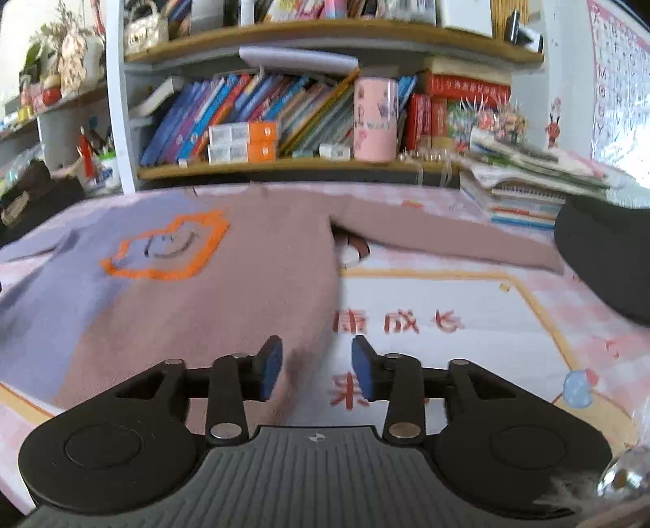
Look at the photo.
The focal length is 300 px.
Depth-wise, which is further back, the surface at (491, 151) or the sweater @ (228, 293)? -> Probably the surface at (491, 151).
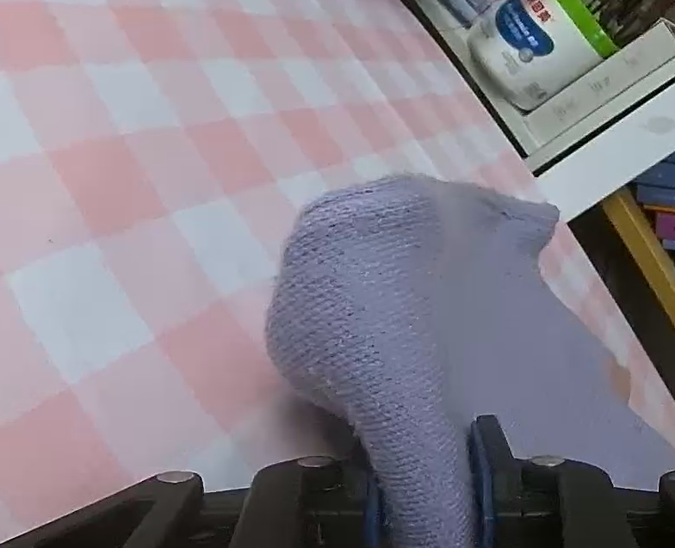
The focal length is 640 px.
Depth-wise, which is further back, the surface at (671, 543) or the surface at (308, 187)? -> Probably the surface at (308, 187).
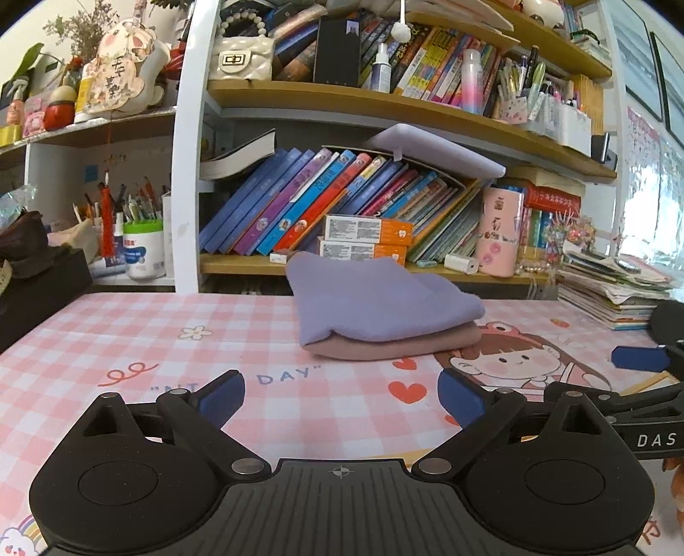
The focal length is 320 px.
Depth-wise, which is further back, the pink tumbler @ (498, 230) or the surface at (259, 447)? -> Probably the pink tumbler @ (498, 230).
